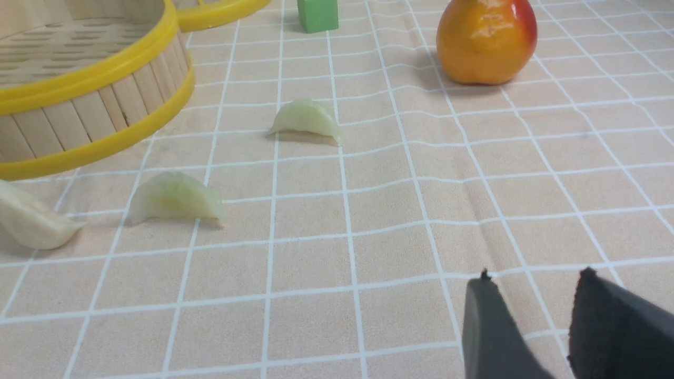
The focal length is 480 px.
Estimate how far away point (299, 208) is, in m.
0.32
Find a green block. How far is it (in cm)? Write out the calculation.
Position in the image: (319, 20)
Endpoints: (299, 16), (337, 16)
Apparent size = 337 − 299 = 38 px
True size ≈ 4.1 cm
Distance from the camera = focal length × true size / apparent size = 480 × 4.1 / 38 = 51.8 cm
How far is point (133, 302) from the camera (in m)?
0.27
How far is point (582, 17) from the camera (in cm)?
50.4
